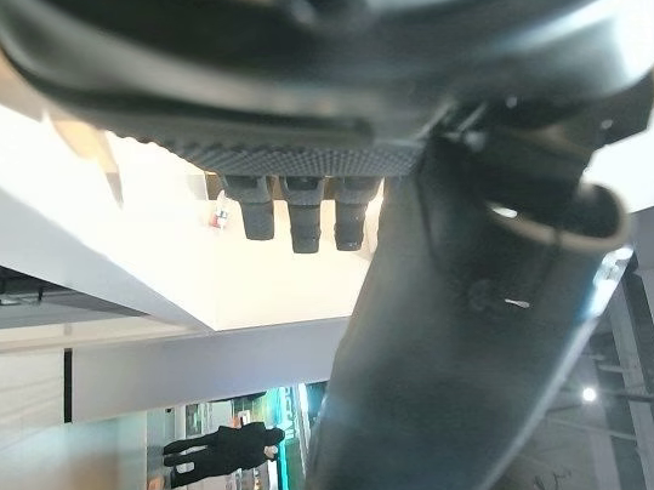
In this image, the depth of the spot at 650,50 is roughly 0.046 meters.
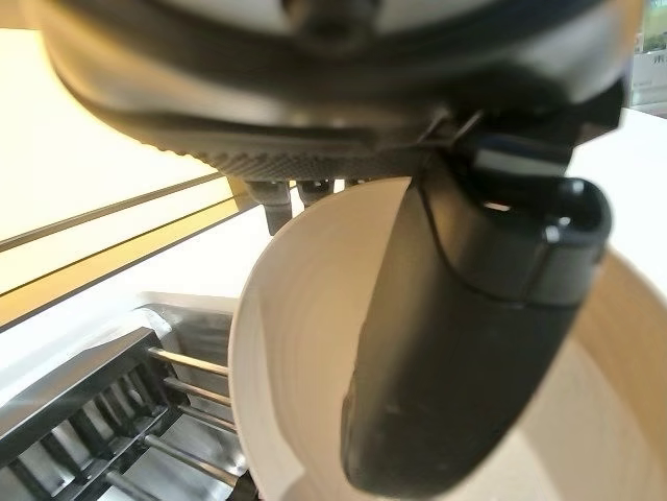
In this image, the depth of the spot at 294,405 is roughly 0.143 meters.
